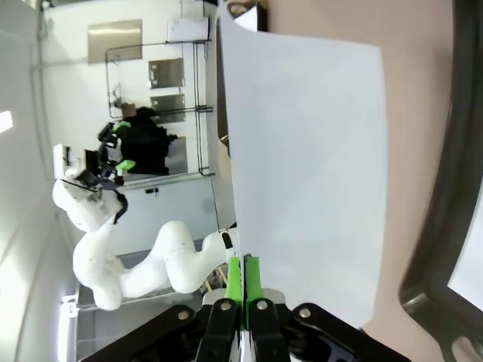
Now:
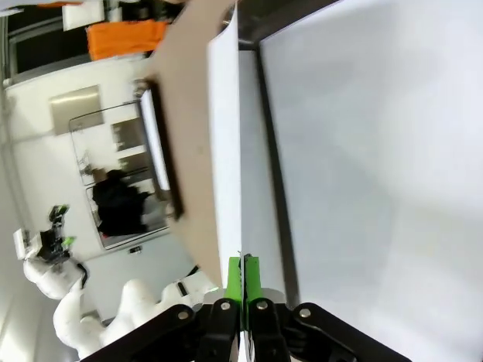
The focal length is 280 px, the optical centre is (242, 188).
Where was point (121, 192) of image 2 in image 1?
[149, 130]
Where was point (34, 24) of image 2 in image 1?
out of view
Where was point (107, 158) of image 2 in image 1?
[140, 94]
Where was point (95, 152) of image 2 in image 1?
[128, 86]
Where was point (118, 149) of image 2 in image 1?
[152, 87]
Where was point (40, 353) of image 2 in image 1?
[38, 284]
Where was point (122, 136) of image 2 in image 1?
[156, 75]
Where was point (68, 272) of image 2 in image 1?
[106, 203]
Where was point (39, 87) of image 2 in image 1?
[80, 14]
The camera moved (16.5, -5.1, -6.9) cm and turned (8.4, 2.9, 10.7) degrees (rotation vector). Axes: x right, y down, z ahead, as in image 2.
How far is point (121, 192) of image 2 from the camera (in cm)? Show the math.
Same point in image 1: (149, 130)
Lens distortion: too large to triangulate
Depth by eye: about 380.7 cm
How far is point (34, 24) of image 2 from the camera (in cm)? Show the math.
Same point in image 1: out of view, so can't triangulate
Depth by eye: about 285.1 cm
